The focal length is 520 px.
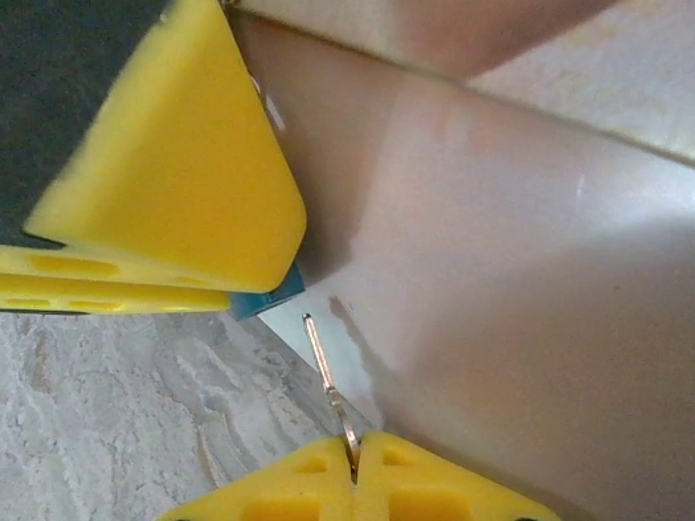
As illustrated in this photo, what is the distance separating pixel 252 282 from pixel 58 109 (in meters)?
0.04

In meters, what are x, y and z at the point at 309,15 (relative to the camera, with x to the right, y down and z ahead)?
(-0.006, -0.036, 0.076)

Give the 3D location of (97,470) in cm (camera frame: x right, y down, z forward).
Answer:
(-9.3, 7.8, 18.8)

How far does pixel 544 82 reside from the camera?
0.06 meters

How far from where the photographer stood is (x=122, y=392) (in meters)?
0.21

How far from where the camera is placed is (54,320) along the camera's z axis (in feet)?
0.78

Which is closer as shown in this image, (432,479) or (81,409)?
(432,479)

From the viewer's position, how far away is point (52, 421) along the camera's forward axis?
205 millimetres

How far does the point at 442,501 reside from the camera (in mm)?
71

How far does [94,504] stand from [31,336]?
0.09 meters

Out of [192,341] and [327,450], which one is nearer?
[327,450]

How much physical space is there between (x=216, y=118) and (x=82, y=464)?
0.587 ft

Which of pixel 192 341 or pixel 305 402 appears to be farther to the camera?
pixel 192 341

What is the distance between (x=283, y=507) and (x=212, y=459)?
12.3cm

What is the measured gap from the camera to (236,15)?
0.301ft

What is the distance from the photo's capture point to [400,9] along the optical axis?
0.06 metres

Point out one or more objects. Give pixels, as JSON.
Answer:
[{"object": "thin metal key", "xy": [326, 374]}, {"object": "pink pictured box", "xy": [544, 282]}, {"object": "padlock", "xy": [269, 303]}]

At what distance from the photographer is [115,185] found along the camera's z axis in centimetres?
5.4
